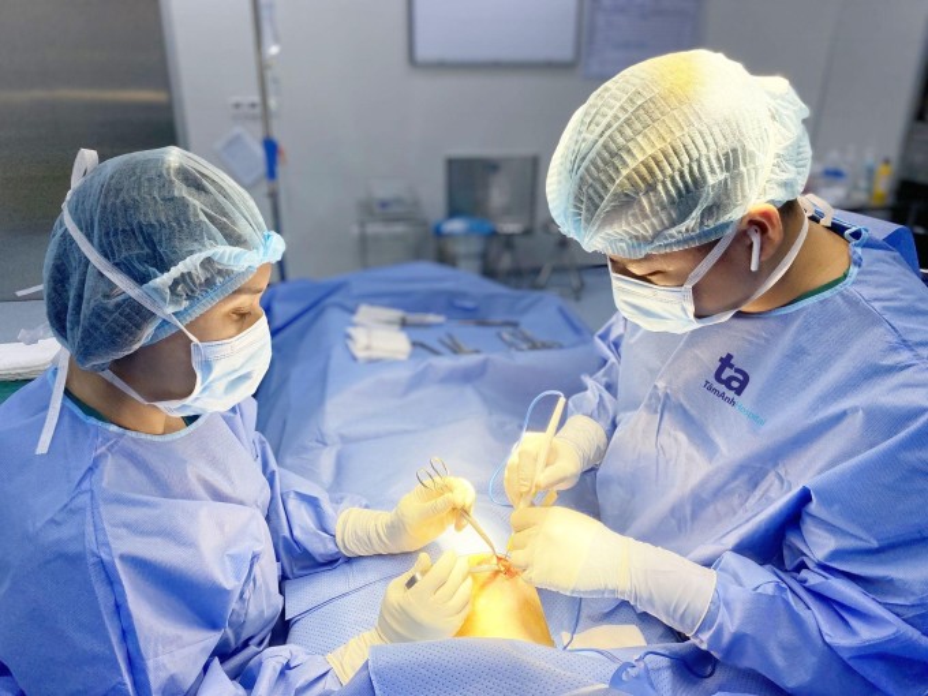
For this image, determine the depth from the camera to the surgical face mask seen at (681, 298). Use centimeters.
84.2 centimeters

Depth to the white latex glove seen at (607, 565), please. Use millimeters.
847 millimeters

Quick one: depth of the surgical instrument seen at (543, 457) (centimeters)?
96.4 centimeters

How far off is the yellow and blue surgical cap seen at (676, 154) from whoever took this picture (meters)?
0.771 meters

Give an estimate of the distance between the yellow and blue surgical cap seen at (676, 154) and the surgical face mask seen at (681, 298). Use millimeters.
141 millimeters

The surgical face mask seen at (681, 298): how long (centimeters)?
18.6 centimeters

